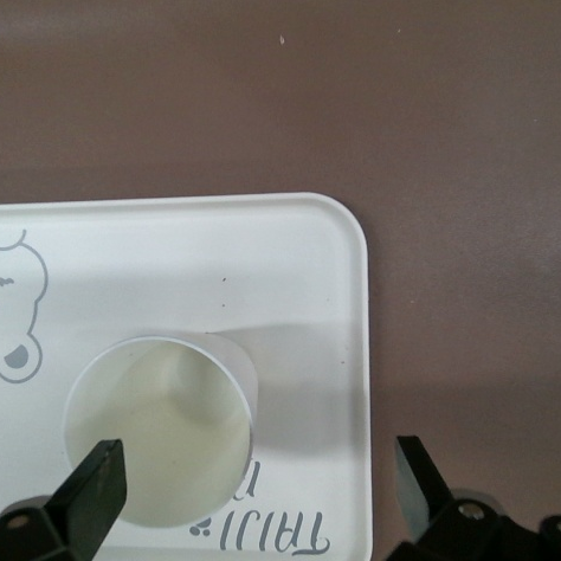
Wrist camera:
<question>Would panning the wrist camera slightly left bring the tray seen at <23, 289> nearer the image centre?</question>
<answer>yes</answer>
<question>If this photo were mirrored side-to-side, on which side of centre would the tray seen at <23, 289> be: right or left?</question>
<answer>right</answer>
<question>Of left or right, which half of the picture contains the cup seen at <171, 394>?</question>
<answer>left</answer>
